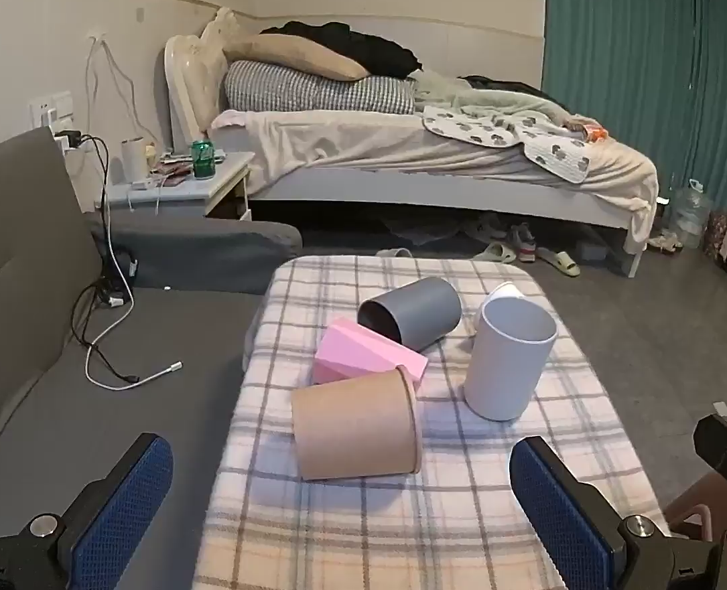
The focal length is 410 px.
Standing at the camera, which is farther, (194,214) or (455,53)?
(455,53)

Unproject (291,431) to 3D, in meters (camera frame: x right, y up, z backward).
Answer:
(-0.064, -0.123, -0.355)

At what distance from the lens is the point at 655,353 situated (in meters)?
1.275

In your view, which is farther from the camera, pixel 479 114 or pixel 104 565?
pixel 479 114

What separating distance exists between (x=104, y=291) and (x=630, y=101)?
375.6 centimetres

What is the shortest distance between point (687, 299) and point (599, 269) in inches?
21.72

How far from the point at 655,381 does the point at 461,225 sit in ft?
3.852

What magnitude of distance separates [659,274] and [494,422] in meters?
2.123

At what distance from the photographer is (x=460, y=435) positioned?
1.179 feet

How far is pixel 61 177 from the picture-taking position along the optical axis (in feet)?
2.431

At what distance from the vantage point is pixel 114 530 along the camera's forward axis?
0.065 m

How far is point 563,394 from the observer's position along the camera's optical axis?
0.405 metres

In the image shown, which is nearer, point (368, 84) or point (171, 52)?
point (171, 52)

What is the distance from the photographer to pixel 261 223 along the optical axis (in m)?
0.932

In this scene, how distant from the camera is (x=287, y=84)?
62.22 inches

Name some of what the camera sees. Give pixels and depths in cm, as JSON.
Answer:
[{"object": "pink cup", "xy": [366, 360], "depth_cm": 36.7}, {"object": "bed", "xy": [423, 144], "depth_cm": 152.4}, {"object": "dark grey cup", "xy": [411, 312], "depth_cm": 41.8}, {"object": "tan paper cup", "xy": [356, 426], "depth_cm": 27.8}, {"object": "light grey cup", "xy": [508, 359], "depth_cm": 33.0}, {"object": "plaid-covered table", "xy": [389, 566], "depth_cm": 24.9}]

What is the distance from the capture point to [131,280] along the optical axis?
35.77 inches

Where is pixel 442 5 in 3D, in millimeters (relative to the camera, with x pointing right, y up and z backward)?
(592, 2078, -2391)
